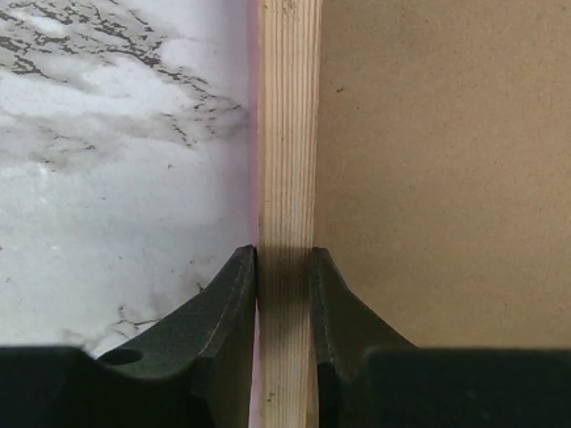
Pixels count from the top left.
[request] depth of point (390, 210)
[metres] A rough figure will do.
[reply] 0.15 m
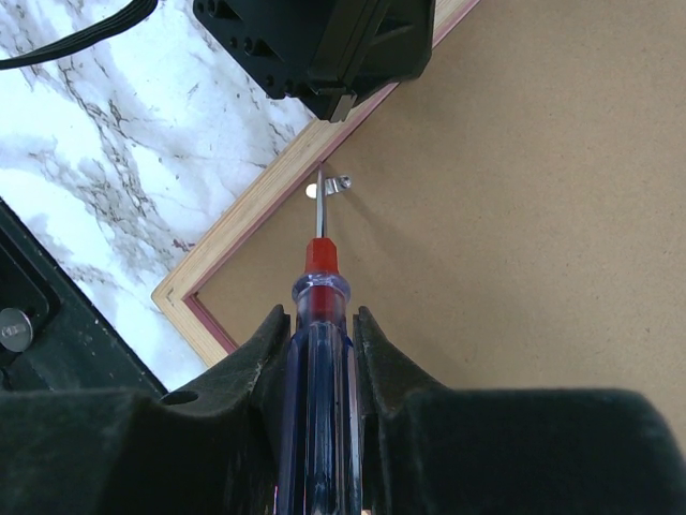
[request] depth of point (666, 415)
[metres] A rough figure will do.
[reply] 0.19 m
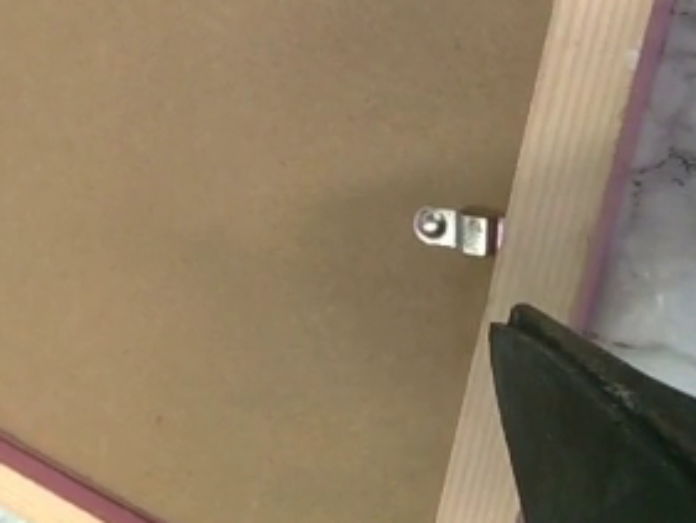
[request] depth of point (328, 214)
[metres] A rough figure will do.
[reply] 0.20 m
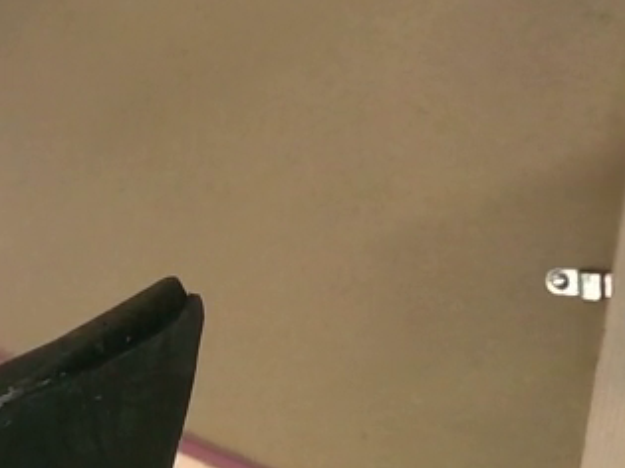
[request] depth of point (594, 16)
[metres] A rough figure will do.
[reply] 0.18 m
